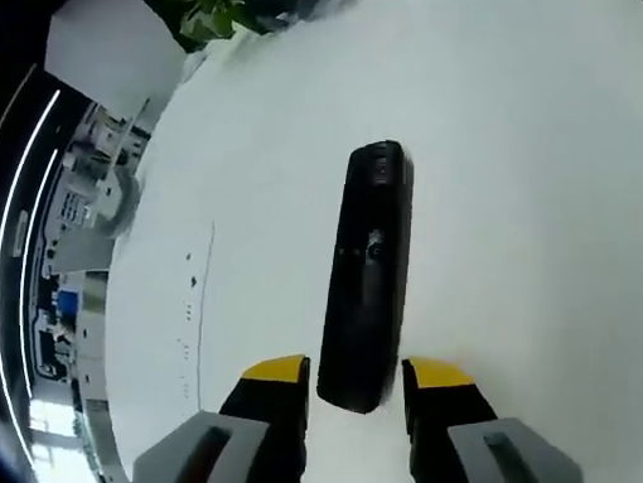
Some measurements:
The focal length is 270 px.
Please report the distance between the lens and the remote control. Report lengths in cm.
13.6 centimeters

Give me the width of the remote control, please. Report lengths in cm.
4.0 centimeters

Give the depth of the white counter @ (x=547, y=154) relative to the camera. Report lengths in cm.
12.3 centimeters

